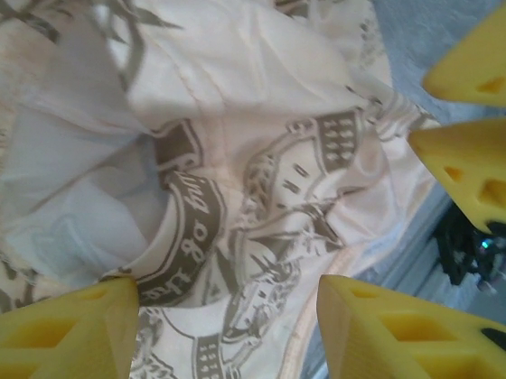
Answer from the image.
How far does the hand need to go straight ahead to be even with the cloth at (x=173, y=117)?
=> 1.7 cm.
how far is the cloth at (x=173, y=117) off the gripper centerline, left or right?
=> 1.3 cm left.
how about the cloth at (x=173, y=117), up or down from the gripper's centerline in the gripper cam?
[A] down [B] up
=> [B]
